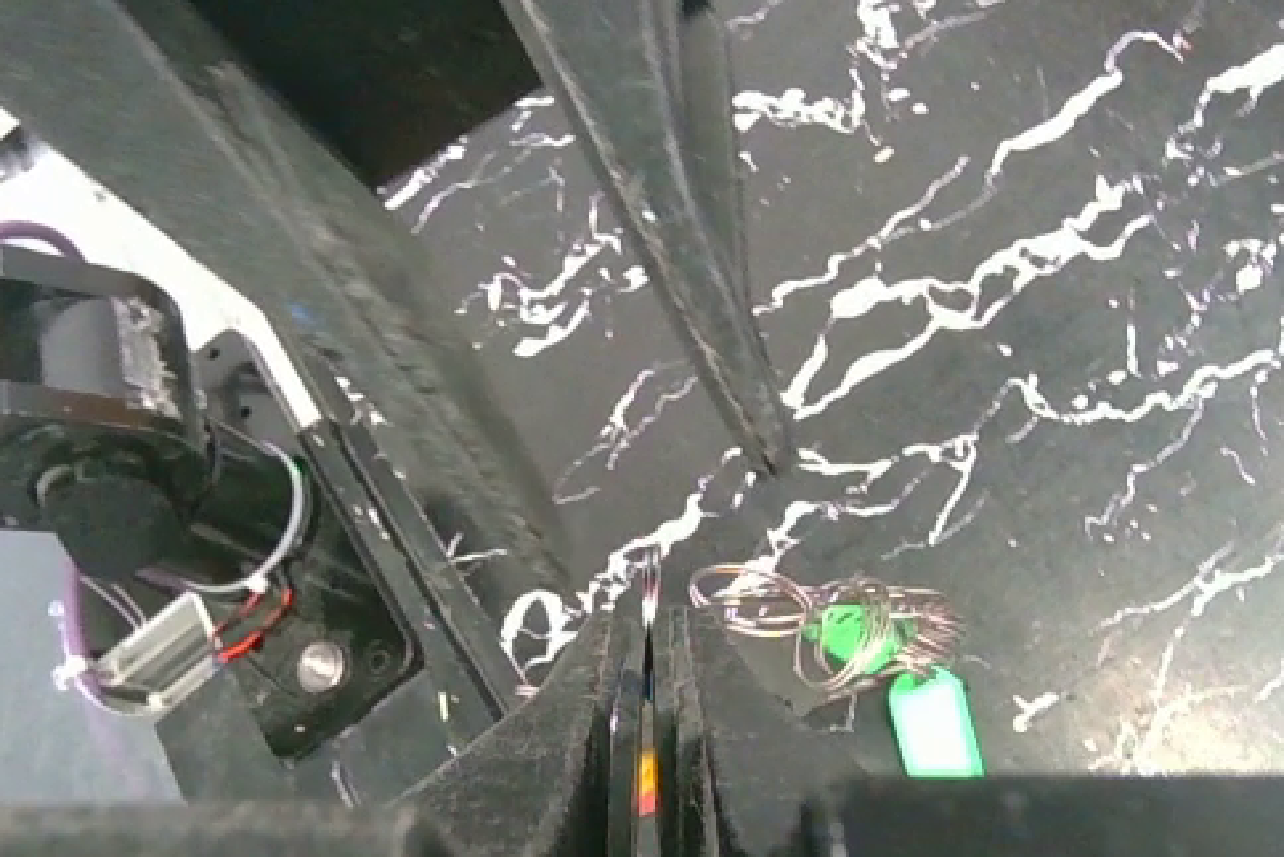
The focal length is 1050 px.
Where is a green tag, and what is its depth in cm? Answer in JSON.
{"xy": [929, 707], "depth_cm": 32.8}
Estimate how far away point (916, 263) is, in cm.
38.7
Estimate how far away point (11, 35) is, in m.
0.101
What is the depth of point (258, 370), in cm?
46.7
